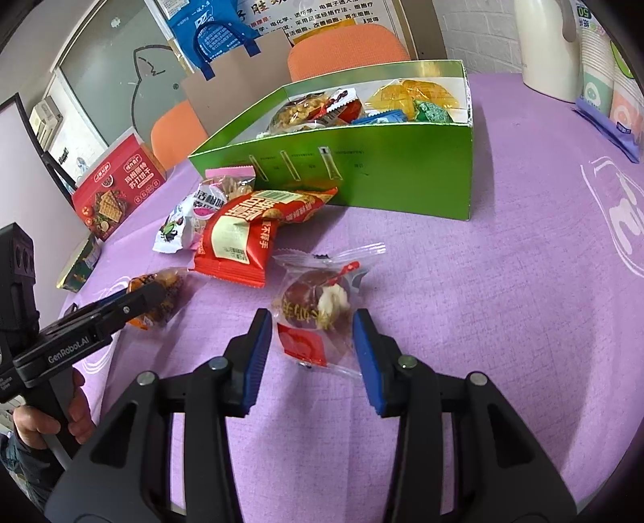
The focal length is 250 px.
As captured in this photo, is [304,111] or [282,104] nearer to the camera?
[304,111]

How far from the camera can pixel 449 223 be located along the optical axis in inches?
5.69

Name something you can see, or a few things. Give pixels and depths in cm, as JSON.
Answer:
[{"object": "green box", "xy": [403, 169], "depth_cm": 13.6}, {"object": "brown date-like sweet", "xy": [318, 310], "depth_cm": 10.8}]

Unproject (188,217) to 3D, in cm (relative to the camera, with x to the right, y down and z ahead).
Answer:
(-12.9, -3.8, 23.7)

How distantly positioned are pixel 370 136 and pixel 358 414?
146 mm

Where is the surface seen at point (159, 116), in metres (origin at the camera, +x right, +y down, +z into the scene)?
(-0.828, -0.746, 1.016)

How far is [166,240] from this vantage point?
9.34 inches

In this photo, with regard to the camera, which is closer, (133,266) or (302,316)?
(302,316)

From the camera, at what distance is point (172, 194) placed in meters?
0.393

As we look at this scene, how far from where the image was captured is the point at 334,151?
15.0cm

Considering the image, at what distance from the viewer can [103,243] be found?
44.5 cm

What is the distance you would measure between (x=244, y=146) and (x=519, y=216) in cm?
21.6

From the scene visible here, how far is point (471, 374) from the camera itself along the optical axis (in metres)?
0.063

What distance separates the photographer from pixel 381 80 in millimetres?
257

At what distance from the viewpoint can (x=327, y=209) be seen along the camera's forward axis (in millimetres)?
196

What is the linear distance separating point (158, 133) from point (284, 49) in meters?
0.657

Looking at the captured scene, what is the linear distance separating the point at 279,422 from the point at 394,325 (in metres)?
0.079

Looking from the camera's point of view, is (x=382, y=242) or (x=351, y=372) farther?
(x=382, y=242)
